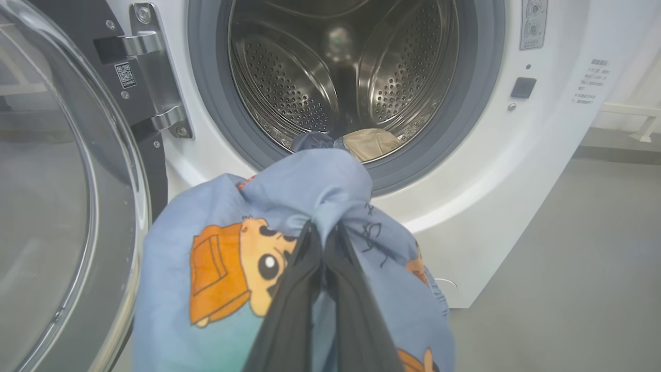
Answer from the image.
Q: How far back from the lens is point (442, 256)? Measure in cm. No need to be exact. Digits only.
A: 42
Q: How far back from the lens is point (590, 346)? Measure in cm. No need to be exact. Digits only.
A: 47
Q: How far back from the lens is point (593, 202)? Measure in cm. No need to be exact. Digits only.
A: 83
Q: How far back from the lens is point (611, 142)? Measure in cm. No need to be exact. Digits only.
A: 111
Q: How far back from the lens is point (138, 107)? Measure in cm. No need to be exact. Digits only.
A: 24
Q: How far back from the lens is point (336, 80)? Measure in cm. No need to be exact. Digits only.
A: 58
